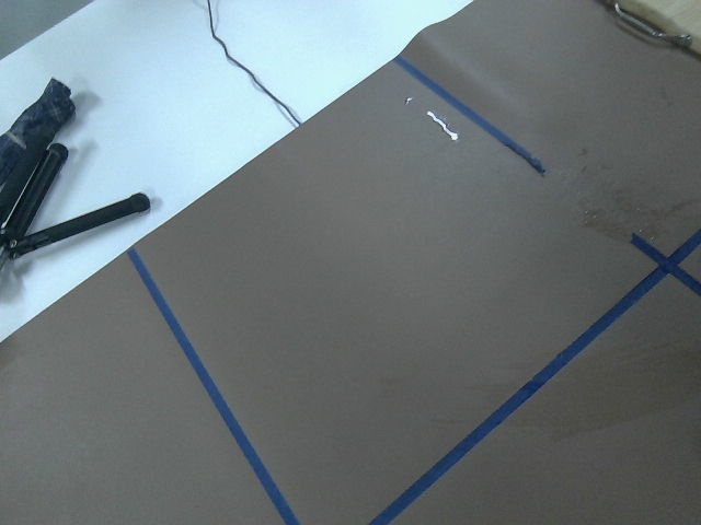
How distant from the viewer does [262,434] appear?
0.466m

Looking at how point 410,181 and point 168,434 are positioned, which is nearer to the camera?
point 168,434

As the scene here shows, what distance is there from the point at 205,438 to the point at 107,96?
678 mm

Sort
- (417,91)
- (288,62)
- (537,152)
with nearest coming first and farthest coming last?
(537,152) < (417,91) < (288,62)

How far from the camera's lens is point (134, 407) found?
50.0 cm

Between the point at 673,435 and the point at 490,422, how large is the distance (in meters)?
0.141

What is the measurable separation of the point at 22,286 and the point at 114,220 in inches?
6.23

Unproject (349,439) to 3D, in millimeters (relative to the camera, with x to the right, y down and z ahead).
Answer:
(-1, 153, 449)

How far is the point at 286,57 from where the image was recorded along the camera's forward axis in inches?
33.22

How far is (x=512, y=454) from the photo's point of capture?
0.419 metres

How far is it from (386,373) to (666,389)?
9.20 inches

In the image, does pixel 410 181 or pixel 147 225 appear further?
pixel 147 225

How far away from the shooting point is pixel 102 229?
75.4 cm

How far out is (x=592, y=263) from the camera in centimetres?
48.1

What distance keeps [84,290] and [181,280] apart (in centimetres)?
11.8

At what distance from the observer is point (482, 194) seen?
53.7 centimetres

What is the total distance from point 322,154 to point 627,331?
1.207 feet

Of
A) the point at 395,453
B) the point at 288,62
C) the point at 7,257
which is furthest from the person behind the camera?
the point at 288,62

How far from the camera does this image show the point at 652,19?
588mm

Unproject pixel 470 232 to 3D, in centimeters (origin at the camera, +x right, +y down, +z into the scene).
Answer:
(12.2, -3.4, 52.0)

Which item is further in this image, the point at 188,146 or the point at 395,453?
the point at 188,146

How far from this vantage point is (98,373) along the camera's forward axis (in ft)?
1.721

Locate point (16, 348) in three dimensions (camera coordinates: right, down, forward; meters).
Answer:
(-0.367, 0.091, 0.558)
